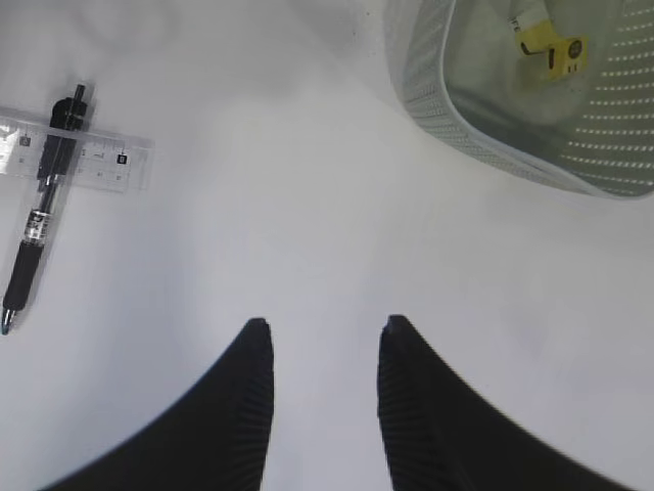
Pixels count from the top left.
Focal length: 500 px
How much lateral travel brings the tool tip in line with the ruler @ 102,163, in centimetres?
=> 12.3 centimetres left or so.
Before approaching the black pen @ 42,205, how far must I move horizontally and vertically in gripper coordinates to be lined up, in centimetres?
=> It's 15.5 centimetres left and 3.3 centimetres down.
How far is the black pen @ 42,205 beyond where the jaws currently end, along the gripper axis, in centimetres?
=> Something like 16.8 centimetres.
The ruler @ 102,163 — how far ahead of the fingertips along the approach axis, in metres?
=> 0.180 metres in the pointing direction.
